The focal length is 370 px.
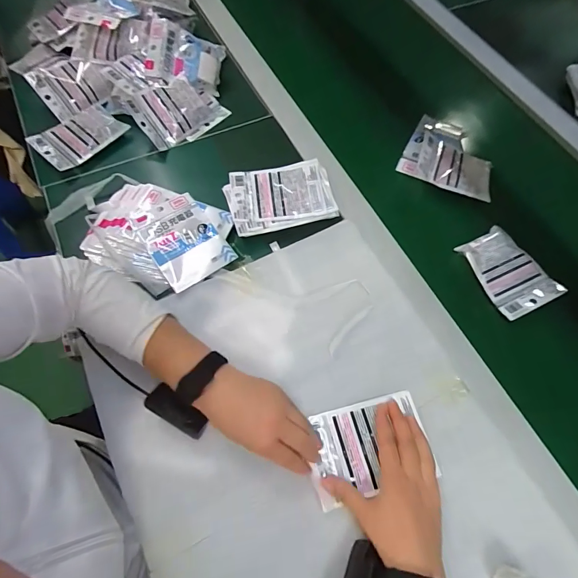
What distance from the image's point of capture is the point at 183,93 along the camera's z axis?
1.996 feet

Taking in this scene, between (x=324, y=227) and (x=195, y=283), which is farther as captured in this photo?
(x=324, y=227)

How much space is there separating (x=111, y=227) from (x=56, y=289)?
6.60 inches

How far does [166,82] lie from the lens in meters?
0.61

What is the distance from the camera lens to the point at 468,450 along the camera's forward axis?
43.0cm

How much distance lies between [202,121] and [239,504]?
1.887 feet

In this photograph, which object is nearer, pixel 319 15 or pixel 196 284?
pixel 196 284

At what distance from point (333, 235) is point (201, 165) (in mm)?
274

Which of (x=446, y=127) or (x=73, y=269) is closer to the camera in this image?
(x=73, y=269)

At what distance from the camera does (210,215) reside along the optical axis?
1.772 feet

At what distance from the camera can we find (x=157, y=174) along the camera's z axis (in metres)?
0.61

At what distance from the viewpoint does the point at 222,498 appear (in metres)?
0.39

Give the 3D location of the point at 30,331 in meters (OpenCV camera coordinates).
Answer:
(-0.252, 0.041, 0.356)

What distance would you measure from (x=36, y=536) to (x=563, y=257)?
0.86 m

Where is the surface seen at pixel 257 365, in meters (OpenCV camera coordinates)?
(-0.040, 0.095, 0.457)

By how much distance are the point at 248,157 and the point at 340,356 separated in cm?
39.3

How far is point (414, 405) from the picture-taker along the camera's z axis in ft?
1.45

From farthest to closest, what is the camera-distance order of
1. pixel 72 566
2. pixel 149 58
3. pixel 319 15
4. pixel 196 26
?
pixel 319 15
pixel 196 26
pixel 149 58
pixel 72 566

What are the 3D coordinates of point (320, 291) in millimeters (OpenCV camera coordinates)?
(43, 3, 496)

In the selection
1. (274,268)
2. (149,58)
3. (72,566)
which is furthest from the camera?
(149,58)

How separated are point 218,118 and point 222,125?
1.7 centimetres

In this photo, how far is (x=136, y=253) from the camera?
1.676 feet

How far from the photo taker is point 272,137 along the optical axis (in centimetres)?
65.5
